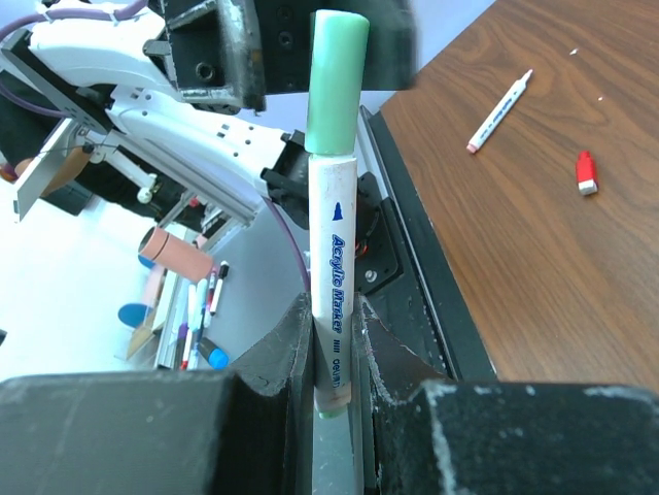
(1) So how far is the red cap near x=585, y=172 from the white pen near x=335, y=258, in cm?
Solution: 31
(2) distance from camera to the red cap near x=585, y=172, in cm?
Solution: 33
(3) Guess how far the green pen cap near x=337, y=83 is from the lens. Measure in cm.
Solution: 9
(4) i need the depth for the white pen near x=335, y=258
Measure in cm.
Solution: 11
